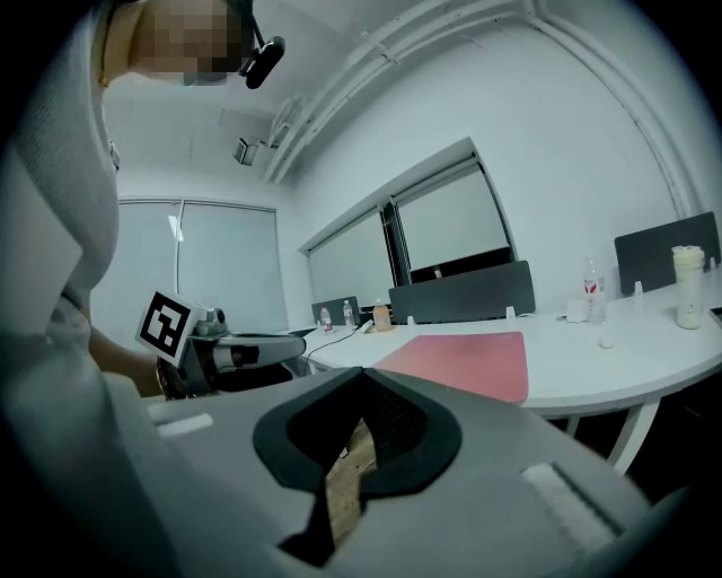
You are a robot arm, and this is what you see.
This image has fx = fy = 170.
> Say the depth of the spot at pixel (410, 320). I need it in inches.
around 39.6 inches
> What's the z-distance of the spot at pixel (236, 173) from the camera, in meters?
around 1.655 meters
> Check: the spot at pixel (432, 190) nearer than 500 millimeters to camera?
no
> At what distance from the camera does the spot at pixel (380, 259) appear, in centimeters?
around 138.8 centimeters
